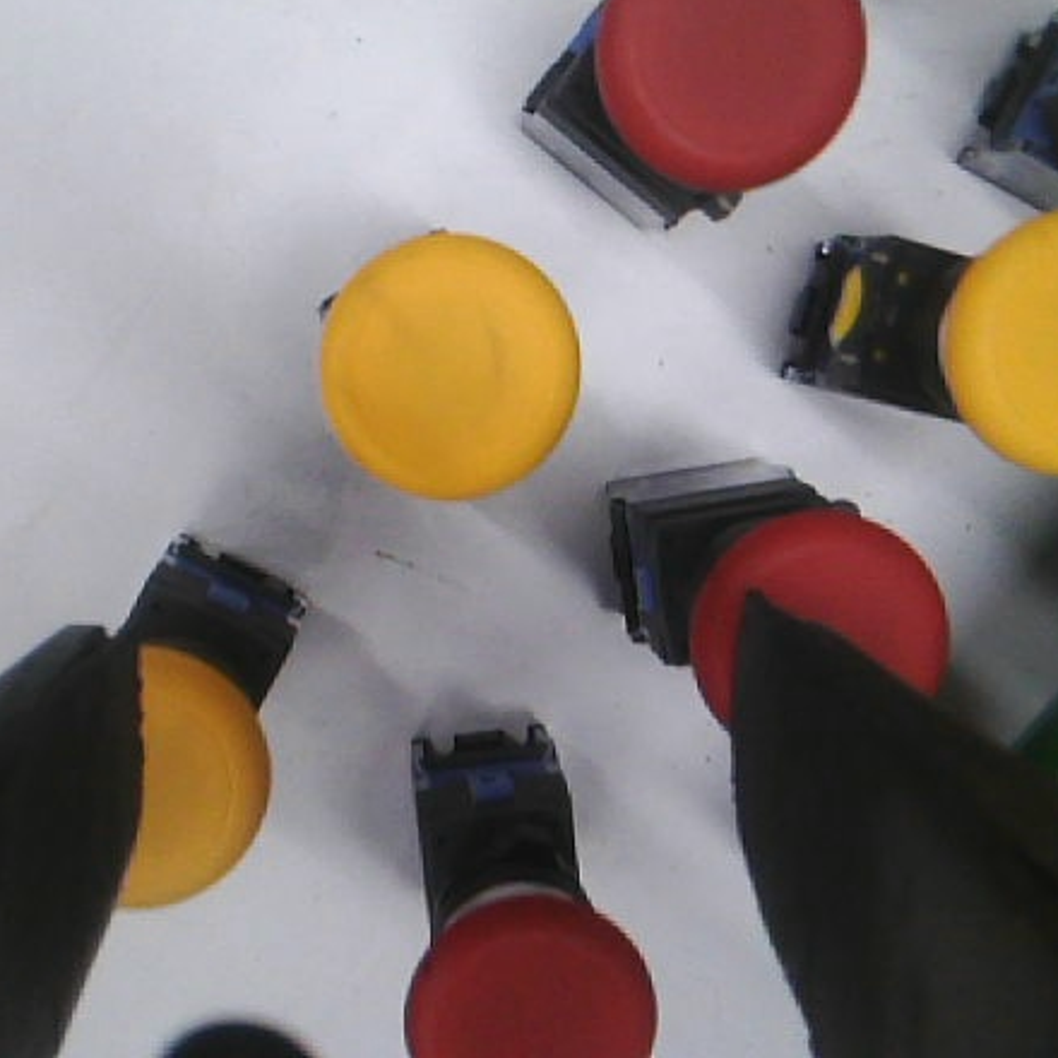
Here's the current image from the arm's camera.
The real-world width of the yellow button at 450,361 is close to four centimetres.
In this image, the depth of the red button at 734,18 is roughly sixteen centimetres.
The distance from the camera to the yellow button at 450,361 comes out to seventeen centimetres.
